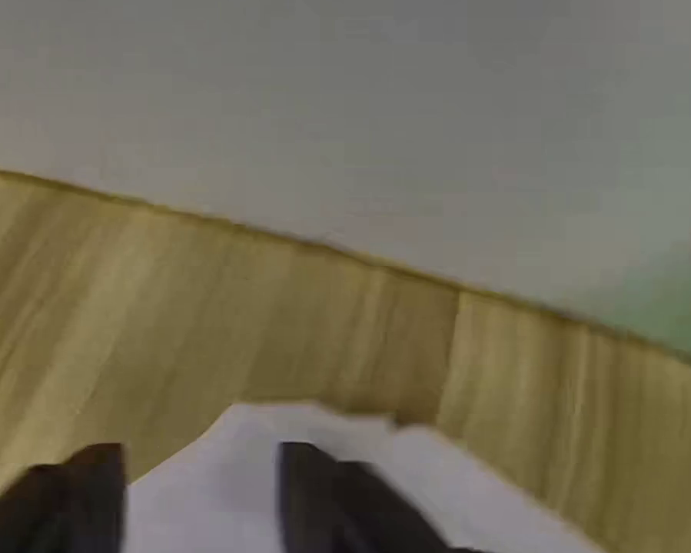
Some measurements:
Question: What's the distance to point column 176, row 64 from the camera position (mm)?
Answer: ~128 millimetres.

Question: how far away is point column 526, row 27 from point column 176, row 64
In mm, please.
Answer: ~110 millimetres.

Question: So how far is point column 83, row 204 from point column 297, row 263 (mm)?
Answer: ~113 millimetres.

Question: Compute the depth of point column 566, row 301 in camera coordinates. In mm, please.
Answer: ~203 millimetres.

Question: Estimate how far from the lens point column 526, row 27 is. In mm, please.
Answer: ~103 millimetres.

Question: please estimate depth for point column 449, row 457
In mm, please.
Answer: ~169 millimetres.

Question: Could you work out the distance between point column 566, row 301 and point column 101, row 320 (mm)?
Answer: ~217 millimetres.

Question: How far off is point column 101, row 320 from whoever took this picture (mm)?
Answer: ~167 millimetres.

